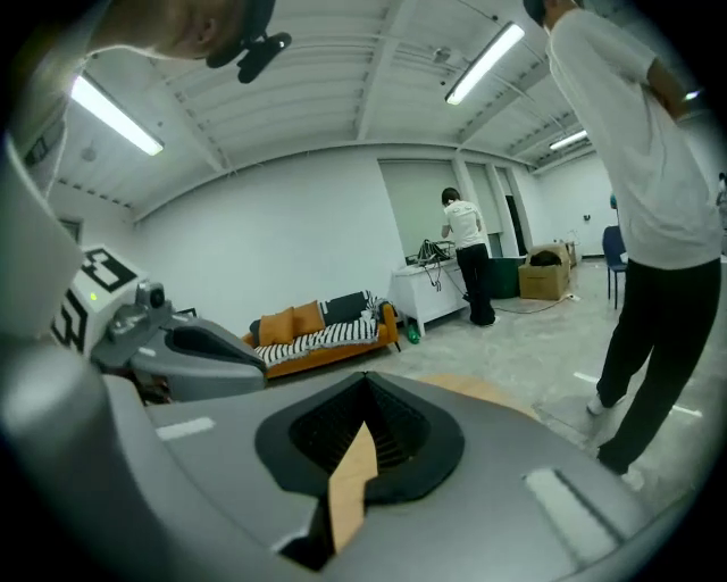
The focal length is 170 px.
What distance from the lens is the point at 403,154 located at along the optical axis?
262.5 cm

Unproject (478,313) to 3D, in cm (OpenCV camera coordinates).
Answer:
(146.4, 29.6, 196.4)

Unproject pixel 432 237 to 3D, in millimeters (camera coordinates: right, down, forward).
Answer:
(1249, -977, 2983)

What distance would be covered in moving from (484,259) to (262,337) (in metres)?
2.843

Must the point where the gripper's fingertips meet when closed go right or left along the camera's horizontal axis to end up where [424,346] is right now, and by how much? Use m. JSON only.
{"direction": "right", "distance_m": 0.720}

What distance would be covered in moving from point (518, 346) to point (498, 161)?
4.617 m

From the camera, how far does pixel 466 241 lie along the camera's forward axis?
5.989 ft

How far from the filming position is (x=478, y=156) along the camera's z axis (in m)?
2.985

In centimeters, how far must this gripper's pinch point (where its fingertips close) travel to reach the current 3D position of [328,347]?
174.5

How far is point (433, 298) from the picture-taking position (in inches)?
86.71

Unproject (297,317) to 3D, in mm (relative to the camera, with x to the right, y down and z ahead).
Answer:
(-837, 344, 2049)

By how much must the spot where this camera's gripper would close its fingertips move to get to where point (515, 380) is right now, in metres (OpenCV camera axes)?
(1.143, 0.627, 0.857)

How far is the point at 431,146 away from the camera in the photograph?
8.823ft

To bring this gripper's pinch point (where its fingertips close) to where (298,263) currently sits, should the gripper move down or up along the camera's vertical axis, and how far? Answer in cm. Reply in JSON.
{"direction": "up", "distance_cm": 44.5}

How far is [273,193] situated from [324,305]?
1.887 m

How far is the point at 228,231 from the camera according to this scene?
85.26 inches

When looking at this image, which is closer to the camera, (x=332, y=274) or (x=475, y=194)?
(x=332, y=274)

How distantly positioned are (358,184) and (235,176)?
2035 mm

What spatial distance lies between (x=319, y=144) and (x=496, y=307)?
12.186 feet

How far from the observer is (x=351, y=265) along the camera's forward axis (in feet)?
8.375

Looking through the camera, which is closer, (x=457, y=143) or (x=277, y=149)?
(x=277, y=149)

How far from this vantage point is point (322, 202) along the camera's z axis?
7.932 ft

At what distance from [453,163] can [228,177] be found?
4.311 m

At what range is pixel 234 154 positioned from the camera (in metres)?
1.854
